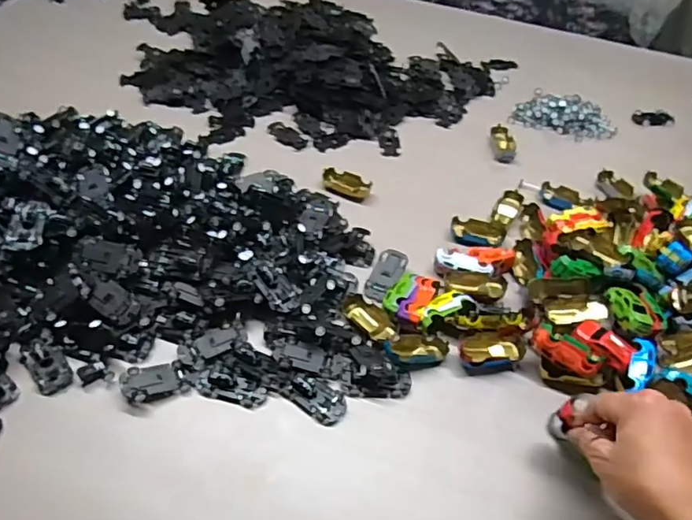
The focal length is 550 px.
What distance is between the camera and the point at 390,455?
441 mm

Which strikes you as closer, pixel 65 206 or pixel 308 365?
pixel 308 365

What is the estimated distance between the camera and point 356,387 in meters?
0.495

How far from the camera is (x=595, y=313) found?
56.3cm

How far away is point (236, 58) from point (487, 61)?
0.425 metres

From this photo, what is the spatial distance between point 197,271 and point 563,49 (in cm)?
83.1

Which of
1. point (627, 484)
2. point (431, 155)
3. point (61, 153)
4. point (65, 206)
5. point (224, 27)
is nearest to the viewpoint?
point (627, 484)

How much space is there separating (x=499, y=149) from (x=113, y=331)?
557 mm

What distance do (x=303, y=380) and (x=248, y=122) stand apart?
0.442m

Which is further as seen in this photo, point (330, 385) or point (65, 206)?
point (65, 206)

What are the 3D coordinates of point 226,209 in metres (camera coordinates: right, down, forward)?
(-0.124, -0.050, 0.575)

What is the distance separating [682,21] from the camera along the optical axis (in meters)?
1.805

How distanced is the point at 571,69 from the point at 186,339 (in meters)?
0.821

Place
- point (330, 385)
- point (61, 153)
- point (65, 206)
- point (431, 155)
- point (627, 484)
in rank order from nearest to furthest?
point (627, 484) → point (330, 385) → point (65, 206) → point (61, 153) → point (431, 155)

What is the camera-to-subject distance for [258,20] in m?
0.895

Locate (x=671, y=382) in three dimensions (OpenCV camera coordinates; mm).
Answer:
(282, 107, 471)

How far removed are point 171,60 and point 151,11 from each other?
0.695 ft

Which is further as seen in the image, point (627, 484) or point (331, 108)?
point (331, 108)

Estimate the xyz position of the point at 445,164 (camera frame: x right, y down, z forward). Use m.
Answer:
(0.134, -0.126, 0.762)

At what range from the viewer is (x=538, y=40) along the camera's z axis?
105.0 centimetres

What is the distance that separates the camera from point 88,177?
1.970 ft

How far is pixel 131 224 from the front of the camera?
22.00 inches

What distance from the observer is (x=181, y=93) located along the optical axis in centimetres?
81.7
